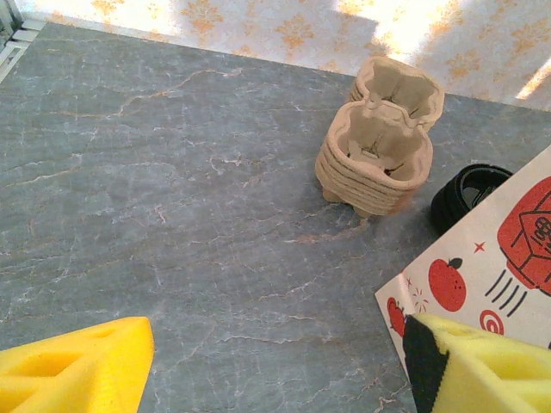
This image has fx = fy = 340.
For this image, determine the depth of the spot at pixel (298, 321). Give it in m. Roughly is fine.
0.31 m or so.

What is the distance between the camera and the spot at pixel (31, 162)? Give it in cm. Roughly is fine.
That's 36 cm.

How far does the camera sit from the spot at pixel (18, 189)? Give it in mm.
Its depth is about 337 mm.

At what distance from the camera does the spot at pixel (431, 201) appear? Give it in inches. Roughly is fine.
Its depth is about 17 in.

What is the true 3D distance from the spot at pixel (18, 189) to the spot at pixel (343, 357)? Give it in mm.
Just about 355 mm.

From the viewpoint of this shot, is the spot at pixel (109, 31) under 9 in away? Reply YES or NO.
NO

